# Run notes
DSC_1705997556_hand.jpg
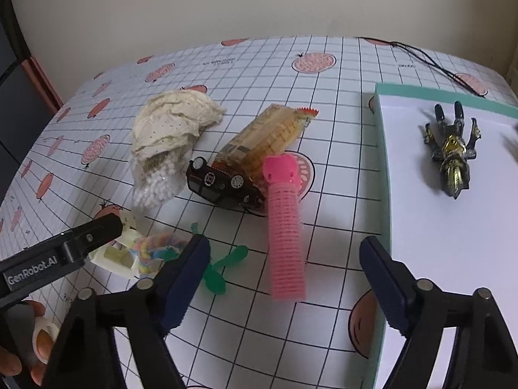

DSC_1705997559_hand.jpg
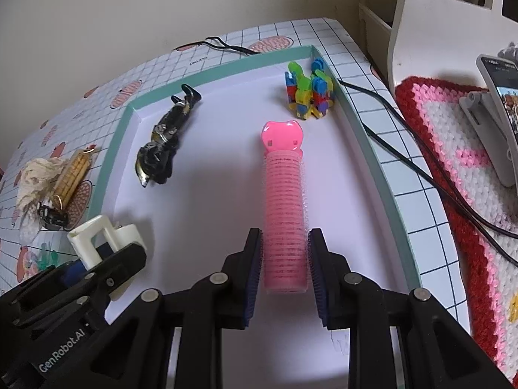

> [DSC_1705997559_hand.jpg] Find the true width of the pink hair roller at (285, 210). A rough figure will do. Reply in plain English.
The width of the pink hair roller at (285, 210) is 22 mm.
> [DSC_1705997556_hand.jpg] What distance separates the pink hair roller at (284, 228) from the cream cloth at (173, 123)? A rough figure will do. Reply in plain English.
The cream cloth at (173, 123) lies at a distance from the pink hair roller at (284, 228) of about 128 mm.
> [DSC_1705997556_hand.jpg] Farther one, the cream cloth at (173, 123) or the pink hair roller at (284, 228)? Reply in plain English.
Depth comparison of the cream cloth at (173, 123) and the pink hair roller at (284, 228): the farther is the cream cloth.
